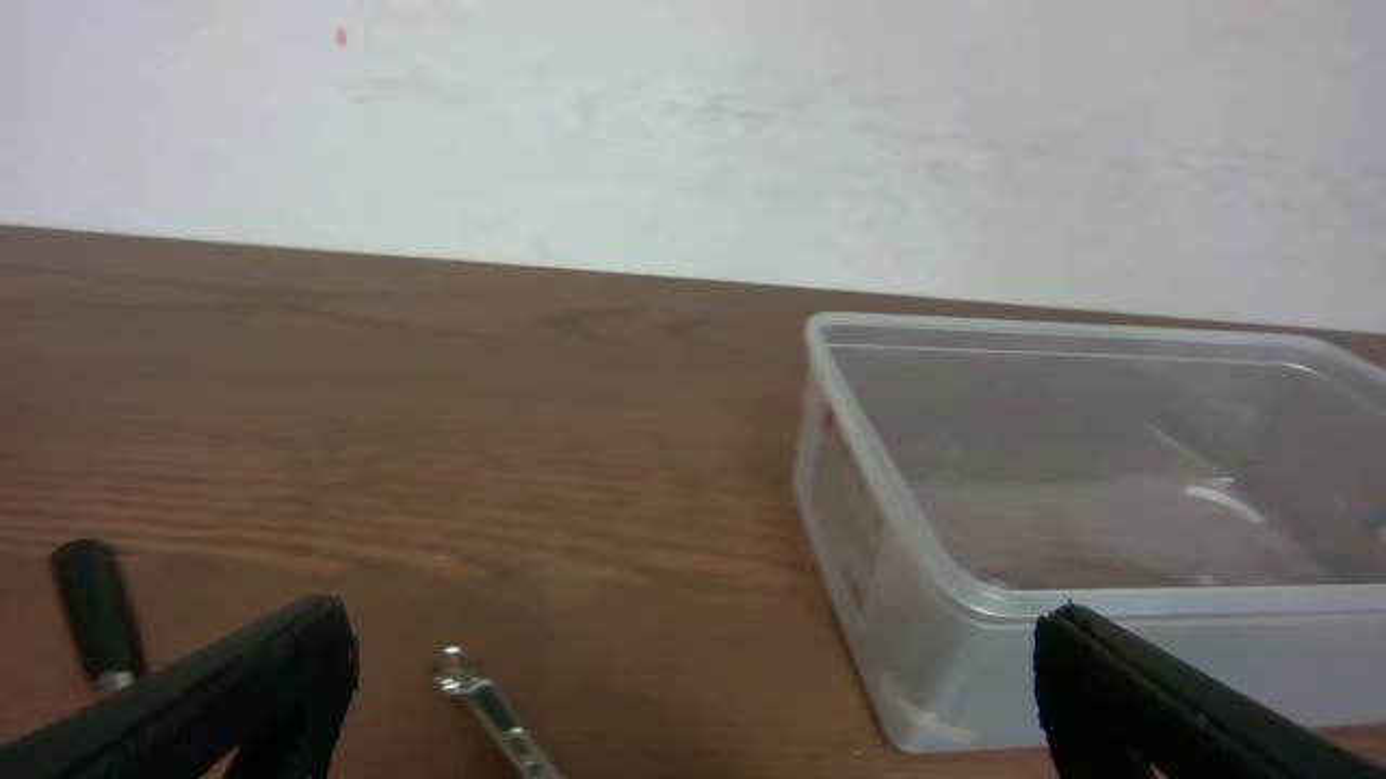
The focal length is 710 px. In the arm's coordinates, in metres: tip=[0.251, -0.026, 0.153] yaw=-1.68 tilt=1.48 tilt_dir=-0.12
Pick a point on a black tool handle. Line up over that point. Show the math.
Black tool handle: at (83, 559)
Spot straight below the gripper: below the picture
Error right in the picture ~ -0.235 m
Error up in the picture ~ 0.144 m
Picture right, in the arm's axes = (cos(yaw), sin(yaw)) = (cos(-1.68), sin(-1.68)) = (-0.109, -0.994)
Picture up, in the arm's axes = (-sin(yaw), cos(yaw)) = (0.994, -0.109)
Move = error right * picture right + error up * picture up = -0.235 * (-0.109, -0.994) + 0.144 * (0.994, -0.109) = (0.169, 0.218) m
Goal = tip + move = (0.251, -0.026) + (0.169, 0.218) = (0.420, 0.192) m
Length of the move = sqrt(0.169**2 + 0.218**2) = 0.276 m
Lined up before moving (within 0.02 m)? 0.276 >= 0.02, so no
